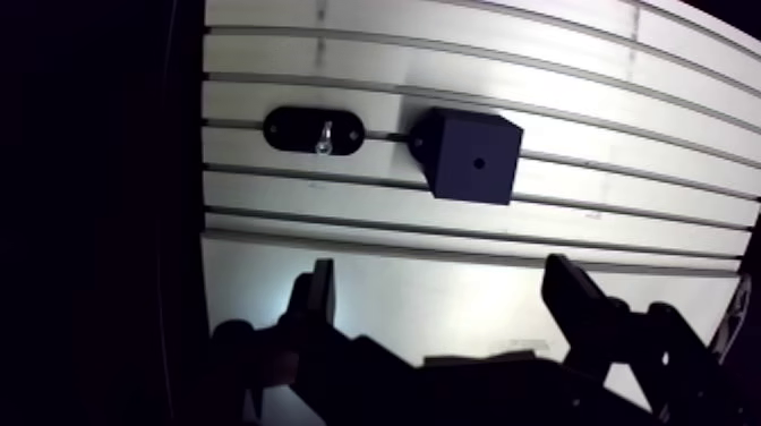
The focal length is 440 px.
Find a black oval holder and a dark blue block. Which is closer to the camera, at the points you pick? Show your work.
Black oval holder: at (290, 128), depth: about 42.8 cm
Dark blue block: at (453, 170), depth: about 38.4 cm
Comparison: 38.4 < 42.8
Answer: dark blue block
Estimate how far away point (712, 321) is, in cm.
52.5
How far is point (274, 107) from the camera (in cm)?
43.2
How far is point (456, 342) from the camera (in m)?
0.53
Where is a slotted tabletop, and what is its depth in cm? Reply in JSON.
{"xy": [634, 193], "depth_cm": 46.3}
